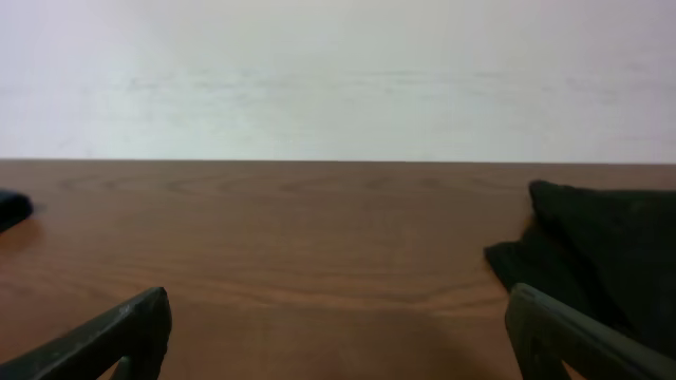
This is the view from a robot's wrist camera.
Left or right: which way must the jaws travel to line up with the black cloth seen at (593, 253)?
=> Right.
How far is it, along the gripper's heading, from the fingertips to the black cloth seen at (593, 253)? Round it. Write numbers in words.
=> Twenty-one centimetres.
